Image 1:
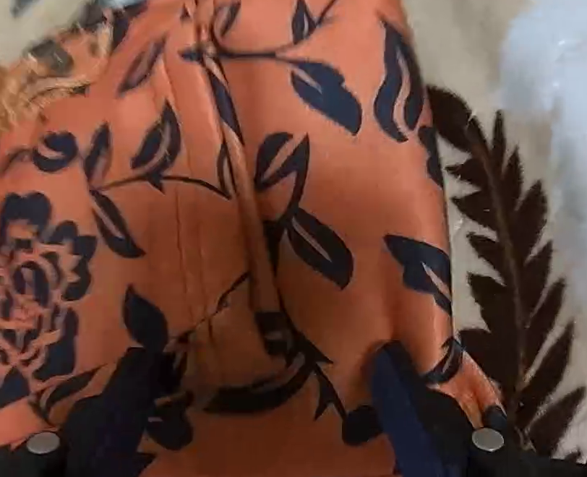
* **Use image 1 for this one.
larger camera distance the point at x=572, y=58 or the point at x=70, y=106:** The point at x=70, y=106.
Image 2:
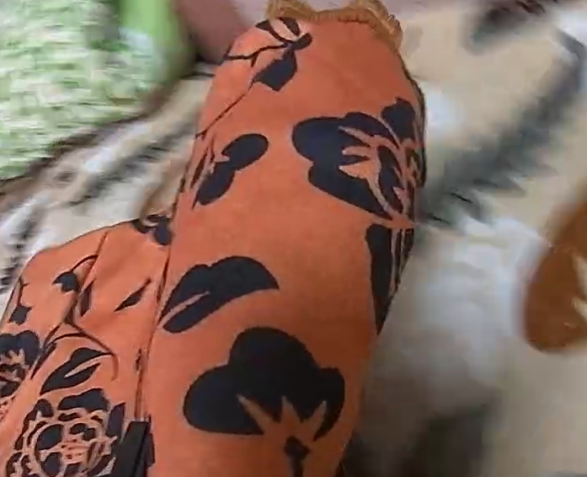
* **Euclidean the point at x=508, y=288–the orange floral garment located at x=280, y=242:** 18.4 cm.
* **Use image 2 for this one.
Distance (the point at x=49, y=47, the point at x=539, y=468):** 60.0 cm.
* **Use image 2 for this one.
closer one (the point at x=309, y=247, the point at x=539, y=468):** The point at x=309, y=247.
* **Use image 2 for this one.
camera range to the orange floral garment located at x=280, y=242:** 10.7 cm.
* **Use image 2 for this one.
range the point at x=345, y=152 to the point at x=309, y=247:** 3.0 cm.
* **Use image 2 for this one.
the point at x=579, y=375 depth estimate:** 20.4 cm.
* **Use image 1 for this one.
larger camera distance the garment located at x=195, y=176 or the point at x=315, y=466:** The garment located at x=195, y=176.
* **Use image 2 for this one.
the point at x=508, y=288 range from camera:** 25.0 cm.
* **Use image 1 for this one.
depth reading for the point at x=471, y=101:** 13.4 cm.
